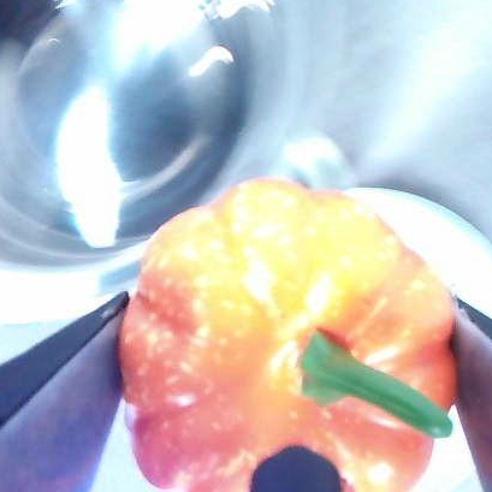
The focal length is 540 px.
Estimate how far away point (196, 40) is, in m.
0.346
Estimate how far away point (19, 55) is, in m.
0.337
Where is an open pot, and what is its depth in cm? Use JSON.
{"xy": [96, 106], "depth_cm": 34.2}
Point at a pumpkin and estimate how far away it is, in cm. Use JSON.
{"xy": [290, 330], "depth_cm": 10.7}
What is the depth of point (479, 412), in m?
0.120
